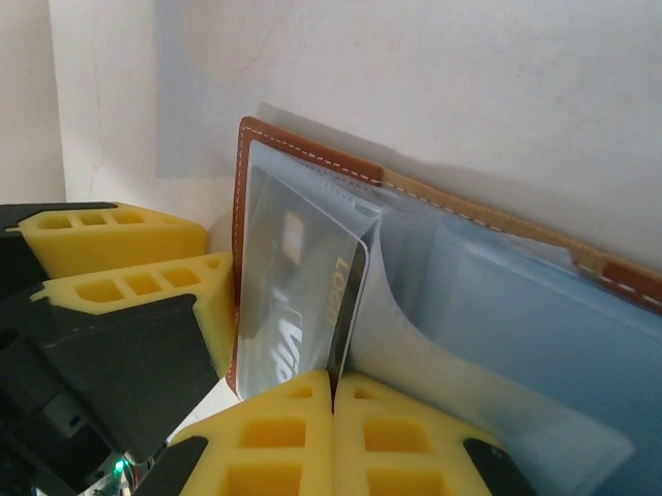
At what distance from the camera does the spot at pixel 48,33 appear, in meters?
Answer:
Approx. 0.45 m
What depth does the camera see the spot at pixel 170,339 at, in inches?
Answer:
Approx. 4 in
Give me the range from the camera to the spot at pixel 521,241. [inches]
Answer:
Approx. 3 in
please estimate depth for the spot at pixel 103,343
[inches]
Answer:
Approx. 4 in
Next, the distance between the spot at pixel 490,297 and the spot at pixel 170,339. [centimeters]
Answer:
Approx. 8 cm
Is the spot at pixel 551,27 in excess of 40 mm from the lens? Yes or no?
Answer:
Yes
